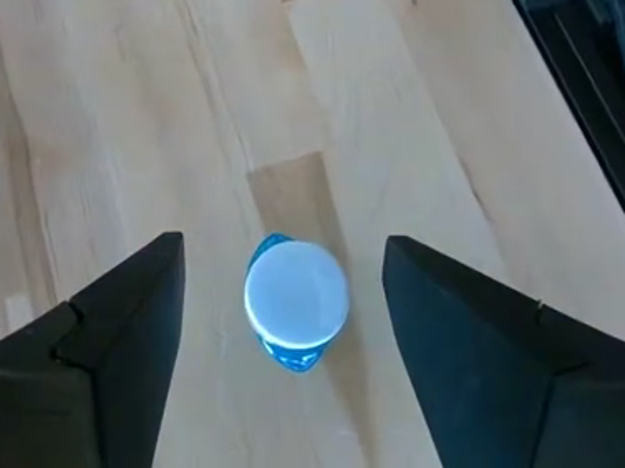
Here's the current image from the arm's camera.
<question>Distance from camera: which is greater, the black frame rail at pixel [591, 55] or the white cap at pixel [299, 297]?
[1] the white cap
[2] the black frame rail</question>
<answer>[2] the black frame rail</answer>
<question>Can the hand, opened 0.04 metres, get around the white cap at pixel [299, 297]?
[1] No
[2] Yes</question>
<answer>[2] Yes</answer>
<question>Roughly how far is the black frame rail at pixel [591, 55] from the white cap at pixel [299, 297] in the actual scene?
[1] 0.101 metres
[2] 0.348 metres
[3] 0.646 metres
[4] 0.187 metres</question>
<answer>[4] 0.187 metres</answer>
